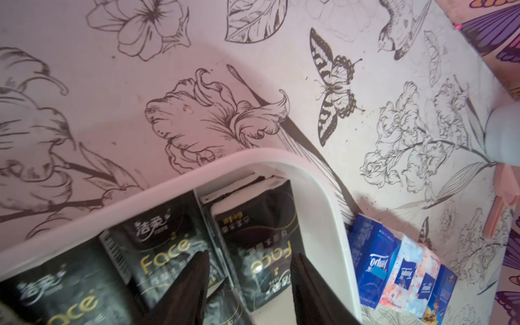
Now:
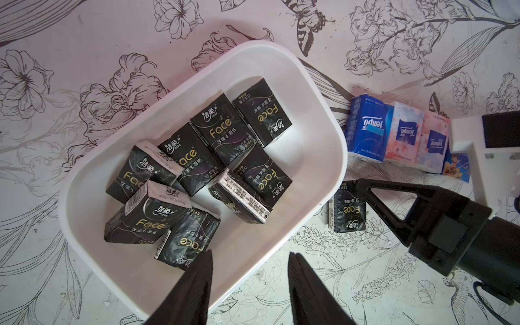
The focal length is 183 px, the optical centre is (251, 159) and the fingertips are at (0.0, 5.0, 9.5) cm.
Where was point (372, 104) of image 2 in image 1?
[384, 239]
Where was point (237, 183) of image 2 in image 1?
out of view
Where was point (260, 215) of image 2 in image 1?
out of view
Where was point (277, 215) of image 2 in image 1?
out of view
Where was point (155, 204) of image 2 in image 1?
out of view
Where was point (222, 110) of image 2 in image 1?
[180, 221]
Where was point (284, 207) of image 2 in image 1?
out of view
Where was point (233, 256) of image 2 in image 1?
out of view
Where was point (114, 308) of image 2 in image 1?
out of view
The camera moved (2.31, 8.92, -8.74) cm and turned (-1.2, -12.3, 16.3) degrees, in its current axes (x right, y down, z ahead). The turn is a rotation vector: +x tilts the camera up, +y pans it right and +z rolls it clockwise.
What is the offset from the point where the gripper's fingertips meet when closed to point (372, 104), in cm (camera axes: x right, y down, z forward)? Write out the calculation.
Match in image 1: (384, 239)
Lens distortion: small
With the camera's turn undone = (384, 239) rotated by (1.2, 12.3, -16.3) degrees = (477, 197)
Disparity in x = 477 − 372 = 105 px
Pixels from centre = 477 − 251 = 226 px
Depth = (focal length × move right − pixels from centre × move ahead) / disparity = (183 × 2.31 − 226 × (-8.74)) / 105 = (422.73 − (-1975.24)) / 105 = 2397.97 / 105 = 22.8 cm
Right of the camera ≈ 15.1 cm
Down from the camera ≈ -6.4 cm
From the fingertips = (right, down, depth) − fingertips = (15.1, -6.4, 22.8) − (0.0, 5.0, 9.5) = (15.1, -11.4, 13.3) cm
Between the fingers? no
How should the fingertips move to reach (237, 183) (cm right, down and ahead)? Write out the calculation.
Match in image 1: out of view, so can't triangulate
Depth by eye ≈ 18.1 cm
Right of the camera = (x − centre x) × depth / focal length = (237 − 251) × 18.1 / 183 = -1.4 cm
Down from the camera = (y − centre y) × depth / focal length = (183 − 159) × 18.1 / 183 = 2.4 cm
From the fingertips = (right, down, depth) − fingertips = (-1.4, 2.4, 18.1) − (0.0, 5.0, 9.5) = (-1.4, -2.6, 8.6) cm
Between the fingers? no
